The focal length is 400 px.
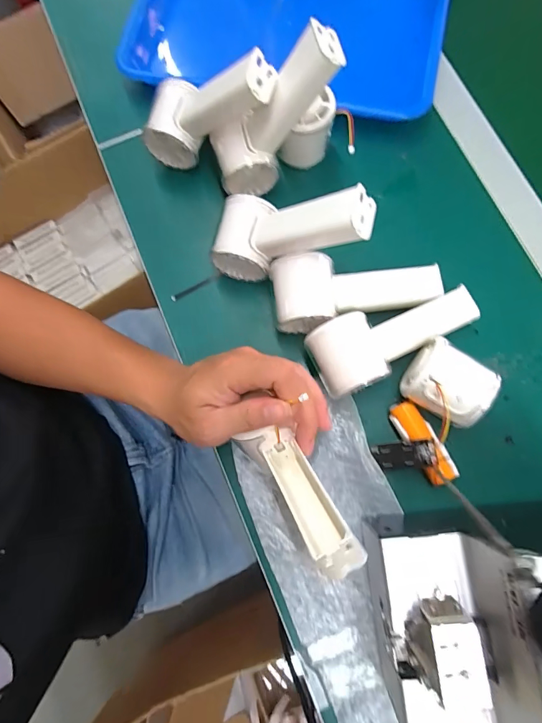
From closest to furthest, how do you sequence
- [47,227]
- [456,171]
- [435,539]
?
[435,539]
[456,171]
[47,227]

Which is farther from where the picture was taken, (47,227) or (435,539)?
(47,227)

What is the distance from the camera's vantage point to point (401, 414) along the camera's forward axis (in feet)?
1.136

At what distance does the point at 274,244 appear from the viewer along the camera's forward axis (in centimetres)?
33.2

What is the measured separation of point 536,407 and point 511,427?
0.095 ft

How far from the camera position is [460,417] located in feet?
1.046

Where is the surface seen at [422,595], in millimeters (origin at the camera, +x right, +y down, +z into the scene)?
(99, 153, 260)

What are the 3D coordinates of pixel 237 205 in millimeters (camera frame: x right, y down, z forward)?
(-30, -138, 352)

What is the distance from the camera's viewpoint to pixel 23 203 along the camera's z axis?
897 millimetres

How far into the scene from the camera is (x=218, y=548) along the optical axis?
0.501 meters

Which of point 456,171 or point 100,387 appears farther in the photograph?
point 456,171

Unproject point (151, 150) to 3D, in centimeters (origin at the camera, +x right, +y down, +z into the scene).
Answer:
(-12.2, -21.5, 40.5)

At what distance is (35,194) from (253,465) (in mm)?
864

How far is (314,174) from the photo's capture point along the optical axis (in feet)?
1.360

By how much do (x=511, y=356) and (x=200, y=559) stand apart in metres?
0.419

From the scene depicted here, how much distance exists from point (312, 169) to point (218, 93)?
0.123 m

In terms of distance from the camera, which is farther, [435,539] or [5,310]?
[5,310]

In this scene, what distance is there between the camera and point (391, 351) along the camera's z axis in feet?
1.113

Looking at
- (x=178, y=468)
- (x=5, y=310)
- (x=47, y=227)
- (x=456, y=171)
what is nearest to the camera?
(x=5, y=310)

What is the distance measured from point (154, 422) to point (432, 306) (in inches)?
13.61

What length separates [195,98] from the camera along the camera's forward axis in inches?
14.17

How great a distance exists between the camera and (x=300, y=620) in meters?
0.326

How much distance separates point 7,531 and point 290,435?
8.10 inches
